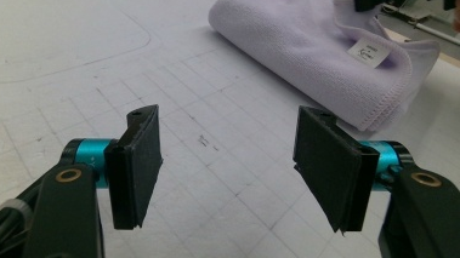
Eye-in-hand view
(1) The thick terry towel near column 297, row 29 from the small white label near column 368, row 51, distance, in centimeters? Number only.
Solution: 6.2
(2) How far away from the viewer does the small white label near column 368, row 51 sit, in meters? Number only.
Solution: 0.225
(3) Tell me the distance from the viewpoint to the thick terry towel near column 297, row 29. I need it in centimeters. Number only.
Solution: 23.6
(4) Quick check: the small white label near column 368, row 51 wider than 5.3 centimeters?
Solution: No.
